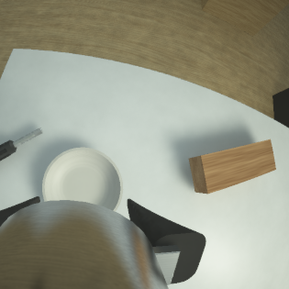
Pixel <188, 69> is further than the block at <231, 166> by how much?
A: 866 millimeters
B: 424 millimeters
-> A
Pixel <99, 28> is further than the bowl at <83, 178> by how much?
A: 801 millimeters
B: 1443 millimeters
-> A
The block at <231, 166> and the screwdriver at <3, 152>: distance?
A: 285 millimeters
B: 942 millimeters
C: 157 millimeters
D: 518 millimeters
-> A
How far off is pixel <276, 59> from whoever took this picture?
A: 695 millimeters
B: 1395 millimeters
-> B
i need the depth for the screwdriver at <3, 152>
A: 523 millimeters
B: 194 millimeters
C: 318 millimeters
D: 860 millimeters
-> B
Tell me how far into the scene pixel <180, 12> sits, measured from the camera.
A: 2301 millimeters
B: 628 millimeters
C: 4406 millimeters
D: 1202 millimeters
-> D
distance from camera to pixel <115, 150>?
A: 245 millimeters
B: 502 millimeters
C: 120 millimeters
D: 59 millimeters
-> A
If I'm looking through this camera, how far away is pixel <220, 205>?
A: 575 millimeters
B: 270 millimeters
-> B
